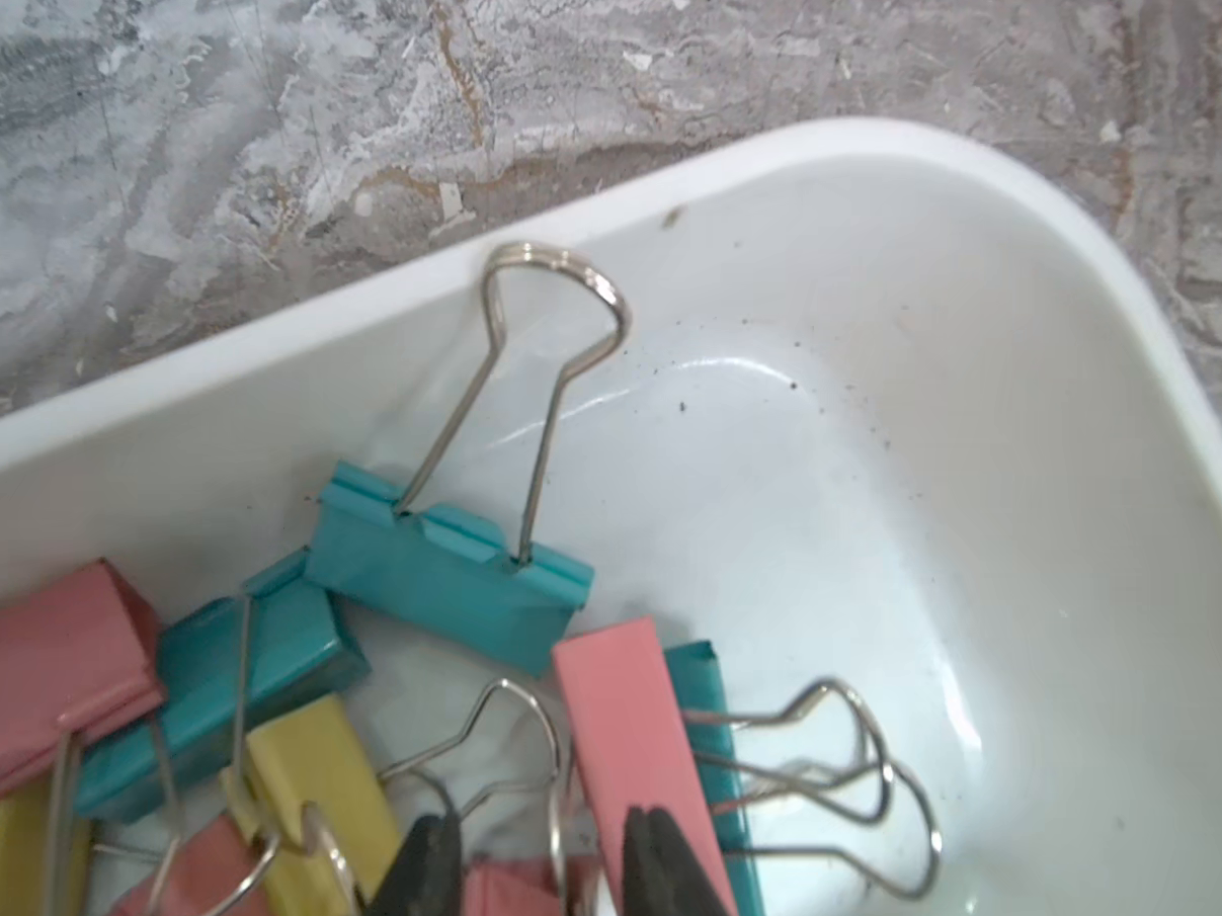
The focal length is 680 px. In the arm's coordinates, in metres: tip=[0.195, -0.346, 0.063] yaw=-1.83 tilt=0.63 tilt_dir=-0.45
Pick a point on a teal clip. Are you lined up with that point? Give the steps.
Teal clip: at (427, 568)
Going straight down, the gripper lands at: (510, 740)
Offset right in the image ≈ -0.017 m
Offset up in the image ≈ 0.034 m
Image right, in the arm's axes = (cos(yaw), sin(yaw)) = (cos(-1.83), sin(-1.83)) = (-0.256, -0.967)
Image up, in the arm's axes = (-sin(yaw), cos(yaw)) = (0.967, -0.256)
Move = offset right × image right + offset up × image up = -0.017 × (-0.256, -0.967) + 0.034 × (0.967, -0.256) = (0.037, 0.008) m
Target = tip + move = (0.195, -0.346) + (0.037, 0.008) = (0.232, -0.338) m
Length of the move = √(0.037² + 0.008²) = 0.038 m
Lined up (within 0.02 m)? 0.038 ≥ 0.02, so no
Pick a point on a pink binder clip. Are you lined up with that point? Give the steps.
Pink binder clip: at (630, 732)
Going straight down, the gripper lands at: (510, 740)
Offset right in the image ≈ 0.019 m
Offset up in the image ≈ 0.007 m
Image right, in the arm's axes = (cos(yaw), sin(yaw)) = (cos(-1.83), sin(-1.83)) = (-0.256, -0.967)
Image up, in the arm's axes = (-sin(yaw), cos(yaw)) = (0.967, -0.256)
Move = offset right × image right + offset up × image up = 0.019 × (-0.256, -0.967) + 0.007 × (0.967, -0.256) = (0.002, -0.020) m
Target = tip + move = (0.195, -0.346) + (0.002, -0.020) = (0.197, -0.366) m
Length of the move = √(0.002² + (-0.020)²) = 0.02010 m
Lined up (within 0.02 m)? 0.02010 ≥ 0.02, so no
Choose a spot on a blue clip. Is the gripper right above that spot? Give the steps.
Blue clip: at (306, 660)
Going straight down, the gripper lands at: (510, 740)
Offset right in the image ≈ -0.039 m
Offset up in the image ≈ 0.019 m
Image right, in the arm's axes = (cos(yaw), sin(yaw)) = (cos(-1.83), sin(-1.83)) = (-0.256, -0.967)
Image up, in the arm's axes = (-sin(yaw), cos(yaw)) = (0.967, -0.256)
Move = offset right × image right + offset up × image up = -0.039 × (-0.256, -0.967) + 0.019 × (0.967, -0.256) = (0.028, 0.033) m
Target = tip + move = (0.195, -0.346) + (0.028, 0.033) = (0.223, -0.313) m
Length of the move = √(0.028² + 0.033²) = 0.043 m
Lined up (within 0.02 m)? 0.043 ≥ 0.02, so no
